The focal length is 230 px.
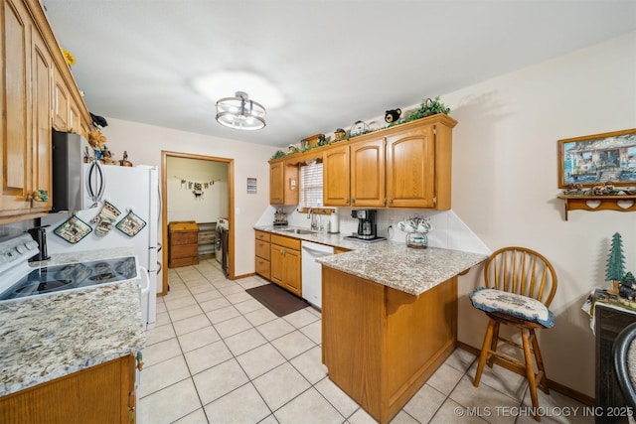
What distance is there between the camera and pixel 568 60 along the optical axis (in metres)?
1.62

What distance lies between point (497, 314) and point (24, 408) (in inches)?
89.3

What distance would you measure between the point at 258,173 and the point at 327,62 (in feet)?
8.92

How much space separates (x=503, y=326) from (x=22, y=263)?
3.51m

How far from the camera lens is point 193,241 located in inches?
190

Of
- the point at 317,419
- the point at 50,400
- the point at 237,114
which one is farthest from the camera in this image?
the point at 237,114

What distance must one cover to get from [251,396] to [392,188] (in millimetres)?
2095

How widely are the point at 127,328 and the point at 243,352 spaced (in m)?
1.44

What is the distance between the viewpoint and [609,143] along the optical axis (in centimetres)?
149

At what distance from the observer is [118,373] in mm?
744

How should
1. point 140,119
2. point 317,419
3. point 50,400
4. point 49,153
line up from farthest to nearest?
point 140,119 → point 317,419 → point 49,153 → point 50,400

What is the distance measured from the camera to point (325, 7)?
1240 millimetres

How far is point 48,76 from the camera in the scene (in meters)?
1.17

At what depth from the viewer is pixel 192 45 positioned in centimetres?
152

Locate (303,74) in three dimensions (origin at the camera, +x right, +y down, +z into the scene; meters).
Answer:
(-0.12, -1.14, 1.87)

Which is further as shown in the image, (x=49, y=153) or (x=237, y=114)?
(x=237, y=114)

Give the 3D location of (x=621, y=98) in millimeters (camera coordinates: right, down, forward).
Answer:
(1959, -731, 1455)

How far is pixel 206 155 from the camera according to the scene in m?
3.57

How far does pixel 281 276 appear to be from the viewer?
341 centimetres

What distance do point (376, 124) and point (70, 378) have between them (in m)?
3.10

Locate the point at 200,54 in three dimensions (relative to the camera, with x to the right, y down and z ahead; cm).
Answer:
(-84, -113, 161)

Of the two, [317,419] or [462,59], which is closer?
[317,419]
